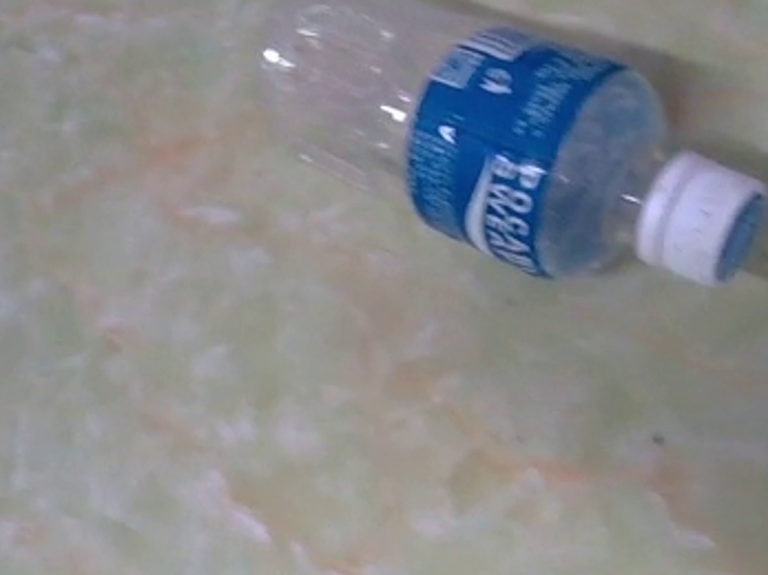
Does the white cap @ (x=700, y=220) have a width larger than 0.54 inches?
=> Yes.
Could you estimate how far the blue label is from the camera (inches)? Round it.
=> ~9 inches.
